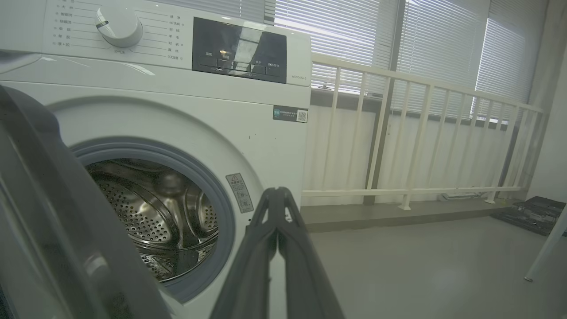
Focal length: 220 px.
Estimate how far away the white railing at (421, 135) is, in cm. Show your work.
Actual size ≈ 76.1 cm
Edge pixels: (414, 194), (429, 78)
Apparent size = √((429 − 414)² + (194 − 78)²) = 117 px
Depth = focal length × actual size / apparent size = 220 × 76.1 / 117 = 143.1 cm
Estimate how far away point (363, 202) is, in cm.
161.9
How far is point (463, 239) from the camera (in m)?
1.286
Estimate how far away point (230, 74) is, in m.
0.332
